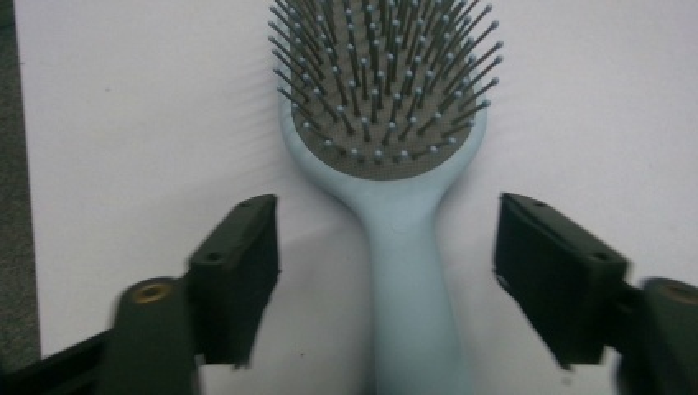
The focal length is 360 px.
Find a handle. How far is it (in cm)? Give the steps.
Pixel: (420, 364)
Opposite edges: (373, 304), (449, 296)
Size in pixels = sqrt((449 - 373)^2 + (304 - 296)^2) = 76 px
True size: about 2.2 cm
Depth = focal length * true size / size in pixels = 360 * 2.2 / 76 = 10.4 cm
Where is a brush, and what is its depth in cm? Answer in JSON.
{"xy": [354, 88], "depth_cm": 9.6}
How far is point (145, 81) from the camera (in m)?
0.151
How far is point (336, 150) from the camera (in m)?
0.098
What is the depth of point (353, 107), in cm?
9.8
